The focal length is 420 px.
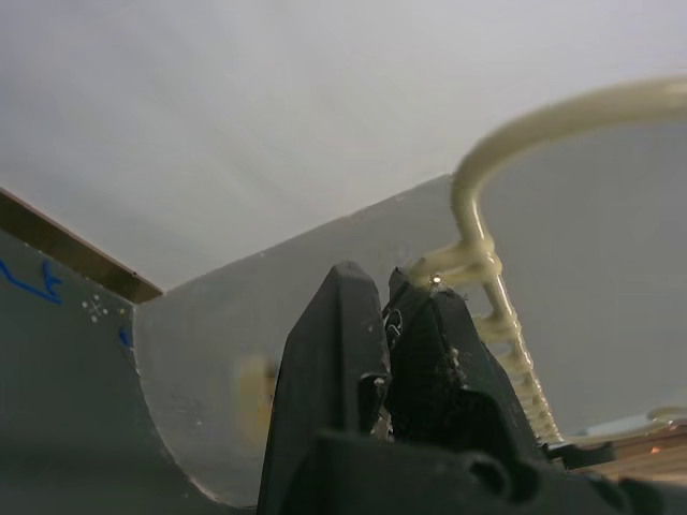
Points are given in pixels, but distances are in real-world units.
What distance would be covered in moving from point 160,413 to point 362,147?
24.60 inches

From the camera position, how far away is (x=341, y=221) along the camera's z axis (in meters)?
0.773

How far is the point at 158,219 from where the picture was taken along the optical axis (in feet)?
2.478

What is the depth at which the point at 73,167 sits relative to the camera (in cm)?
64.1

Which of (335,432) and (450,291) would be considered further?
(450,291)

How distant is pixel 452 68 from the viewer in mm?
602

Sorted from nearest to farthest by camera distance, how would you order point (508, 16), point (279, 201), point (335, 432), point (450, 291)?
point (335, 432)
point (450, 291)
point (508, 16)
point (279, 201)

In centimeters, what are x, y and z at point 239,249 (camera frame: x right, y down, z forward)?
(-20.6, -1.8, 84.3)

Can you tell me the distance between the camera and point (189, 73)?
0.548 meters

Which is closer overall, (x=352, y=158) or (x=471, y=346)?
(x=471, y=346)

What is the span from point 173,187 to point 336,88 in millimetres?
318

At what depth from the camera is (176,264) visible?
2.795ft

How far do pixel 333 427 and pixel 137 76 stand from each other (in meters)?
0.610

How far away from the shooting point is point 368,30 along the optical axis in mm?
540

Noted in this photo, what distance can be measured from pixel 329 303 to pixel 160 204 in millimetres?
731

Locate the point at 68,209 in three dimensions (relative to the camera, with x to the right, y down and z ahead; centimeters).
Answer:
(-46.9, -8.4, 71.2)

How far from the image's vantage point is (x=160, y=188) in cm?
70.0

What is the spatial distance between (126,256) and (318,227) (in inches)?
15.07

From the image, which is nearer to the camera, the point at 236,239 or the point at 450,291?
the point at 450,291

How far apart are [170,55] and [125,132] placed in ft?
0.485

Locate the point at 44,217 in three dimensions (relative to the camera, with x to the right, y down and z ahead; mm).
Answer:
(-502, -70, 700)

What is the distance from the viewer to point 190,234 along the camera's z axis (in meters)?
0.795

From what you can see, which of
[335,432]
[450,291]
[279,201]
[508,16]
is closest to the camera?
[335,432]
